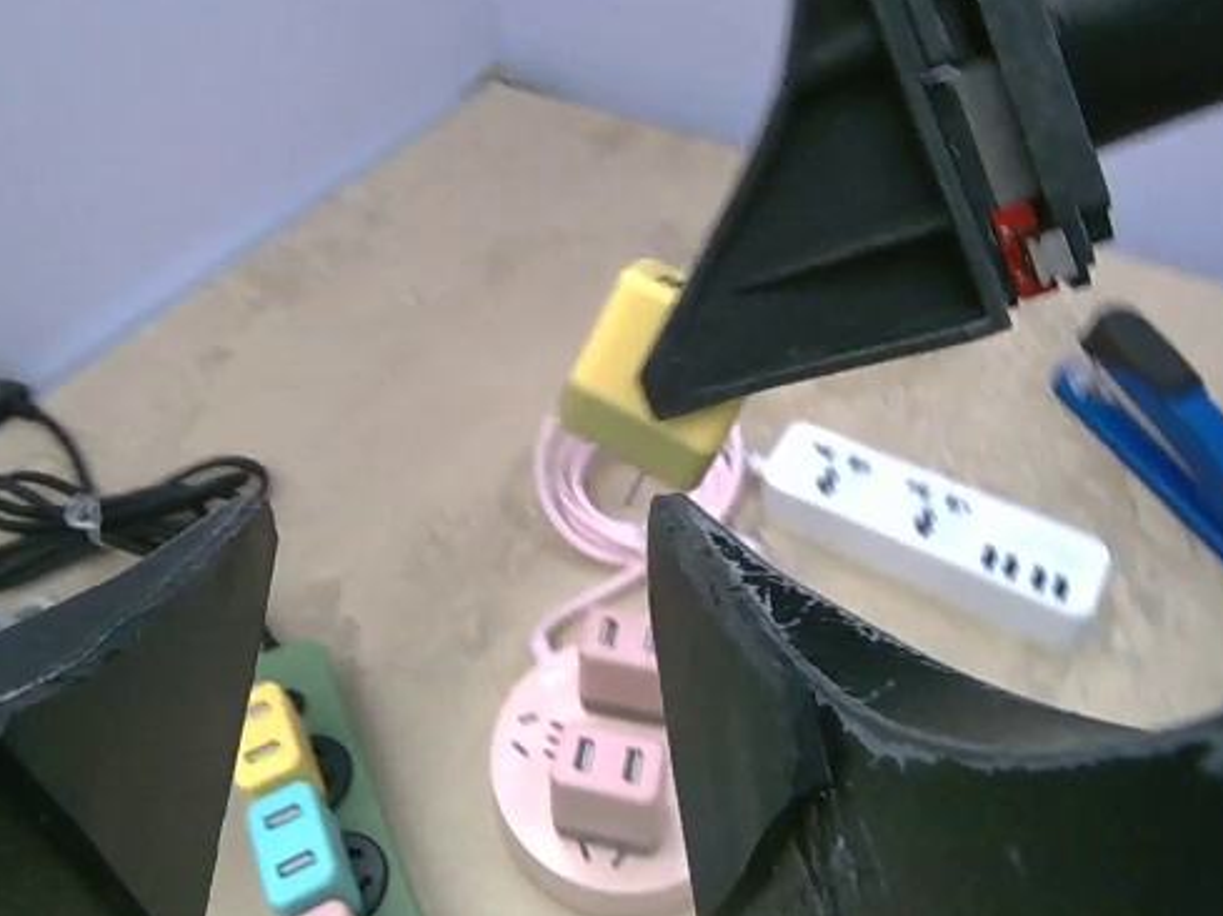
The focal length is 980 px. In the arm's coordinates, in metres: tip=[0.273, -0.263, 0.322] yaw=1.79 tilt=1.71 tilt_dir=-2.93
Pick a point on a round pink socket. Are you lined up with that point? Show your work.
Round pink socket: pixel (603, 882)
Where the gripper would land if it went straight down: below the image
Gap right in the image: about 0.019 m
Gap up in the image: about 0.055 m
Image right, in the arm's axes = (cos(yaw), sin(yaw)) = (cos(1.79), sin(1.79)) = (-0.217, 0.976)
Image up, in the arm's axes = (-sin(yaw), cos(yaw)) = (-0.976, -0.217)
Move = gap right * image right + gap up * image up = 0.019 * (-0.217, 0.976) + 0.055 * (-0.976, -0.217) = (-0.058, 0.007) m
New position = tip + move = (0.273, -0.263) + (-0.058, 0.007) = (0.215, -0.256) m
Length of the move = sqrt((-0.058)^2 + 0.007^2) = 0.058 m
Lined up (within 0.02 m)? 0.058 >= 0.02, so no
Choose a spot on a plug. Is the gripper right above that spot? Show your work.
Plug: pixel (608, 772)
Where the gripper would land if it went straight down: below the image
Gap right in the image: about 0.024 m
Gap up in the image: about 0.075 m
Image right, in the arm's axes = (cos(yaw), sin(yaw)) = (cos(1.79), sin(1.79)) = (-0.217, 0.976)
Image up, in the arm's axes = (-sin(yaw), cos(yaw)) = (-0.976, -0.217)
Move = gap right * image right + gap up * image up = 0.024 * (-0.217, 0.976) + 0.075 * (-0.976, -0.217) = (-0.078, 0.007) m
New position = tip + move = (0.273, -0.263) + (-0.078, 0.007) = (0.195, -0.256) m
Length of the move = sqrt((-0.078)^2 + 0.007^2) = 0.078 m
Lined up (within 0.02 m)? 0.078 >= 0.02, so no
